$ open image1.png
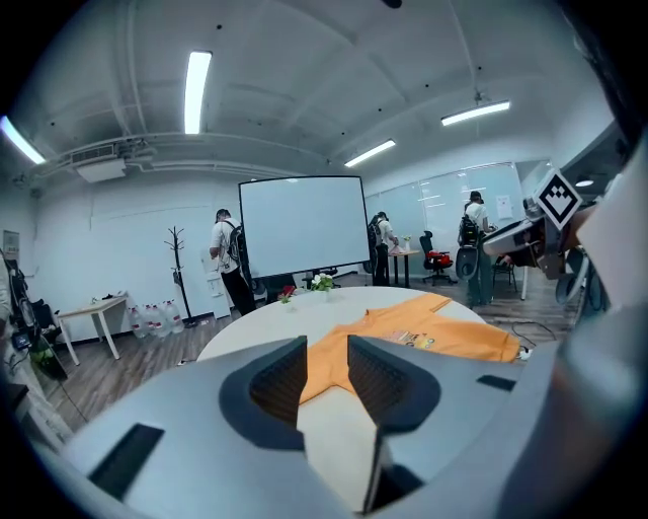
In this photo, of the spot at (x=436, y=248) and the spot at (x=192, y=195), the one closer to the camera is the spot at (x=192, y=195).
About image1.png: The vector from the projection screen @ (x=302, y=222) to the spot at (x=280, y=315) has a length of 3.0 feet.
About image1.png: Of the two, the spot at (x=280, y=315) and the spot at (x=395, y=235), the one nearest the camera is the spot at (x=280, y=315).
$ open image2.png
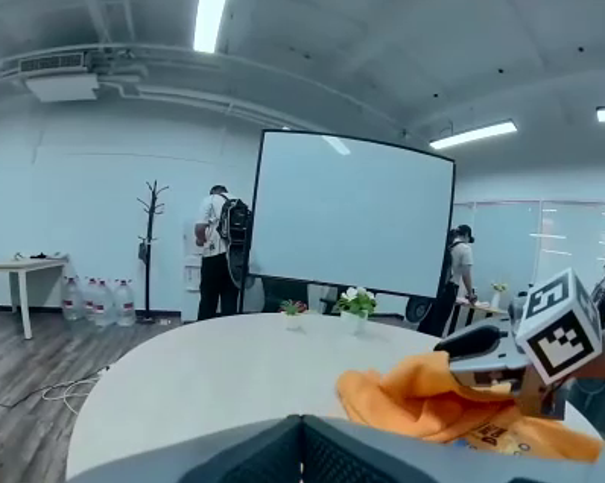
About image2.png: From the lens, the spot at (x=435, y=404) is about 0.8 feet away.
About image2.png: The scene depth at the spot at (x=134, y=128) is 8.7 feet.
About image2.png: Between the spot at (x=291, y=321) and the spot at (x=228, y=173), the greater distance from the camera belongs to the spot at (x=228, y=173).
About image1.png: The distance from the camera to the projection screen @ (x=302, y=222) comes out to 4.4 feet.
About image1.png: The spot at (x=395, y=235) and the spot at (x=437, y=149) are 7.7 feet apart.
